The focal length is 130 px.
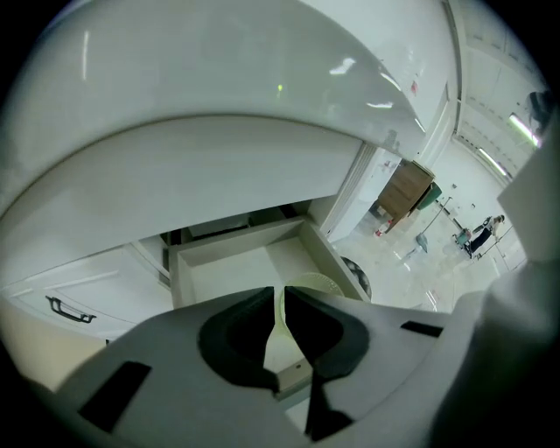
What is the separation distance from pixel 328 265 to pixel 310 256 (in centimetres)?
5.0

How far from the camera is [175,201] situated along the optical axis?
0.308ft

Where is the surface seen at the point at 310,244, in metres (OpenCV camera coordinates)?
(0.061, 0.044, 0.265)

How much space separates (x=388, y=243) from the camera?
1.142 m

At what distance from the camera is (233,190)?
11.6 cm

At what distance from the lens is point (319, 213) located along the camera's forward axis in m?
0.255

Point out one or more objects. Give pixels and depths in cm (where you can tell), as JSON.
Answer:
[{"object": "pale green plate", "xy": [312, 284]}, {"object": "drawer", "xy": [228, 268], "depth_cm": 22.4}]

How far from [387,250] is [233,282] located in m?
1.425

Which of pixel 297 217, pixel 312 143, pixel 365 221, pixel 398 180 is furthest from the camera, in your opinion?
pixel 365 221

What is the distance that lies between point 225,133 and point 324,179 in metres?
0.132

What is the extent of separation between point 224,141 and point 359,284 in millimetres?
252

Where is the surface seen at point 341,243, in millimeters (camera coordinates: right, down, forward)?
(502, 168, 1017)

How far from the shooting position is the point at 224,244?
0.206 metres

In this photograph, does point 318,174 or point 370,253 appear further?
point 370,253

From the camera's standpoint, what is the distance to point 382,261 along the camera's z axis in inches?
38.38

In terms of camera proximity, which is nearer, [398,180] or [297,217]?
[297,217]

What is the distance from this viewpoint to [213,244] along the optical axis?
19.4cm

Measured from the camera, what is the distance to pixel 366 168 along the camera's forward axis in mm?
182
